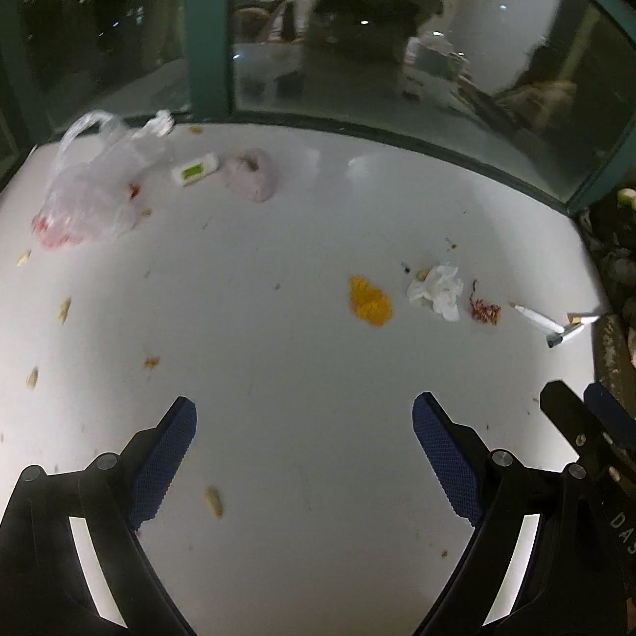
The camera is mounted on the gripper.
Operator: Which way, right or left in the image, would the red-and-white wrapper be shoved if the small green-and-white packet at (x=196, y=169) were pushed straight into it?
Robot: right
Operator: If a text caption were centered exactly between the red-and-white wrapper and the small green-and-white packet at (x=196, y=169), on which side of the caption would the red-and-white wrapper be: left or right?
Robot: right
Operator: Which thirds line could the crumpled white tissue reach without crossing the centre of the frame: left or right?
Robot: right
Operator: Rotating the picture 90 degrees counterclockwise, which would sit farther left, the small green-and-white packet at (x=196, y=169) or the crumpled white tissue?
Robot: the small green-and-white packet
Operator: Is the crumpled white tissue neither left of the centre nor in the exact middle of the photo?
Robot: yes
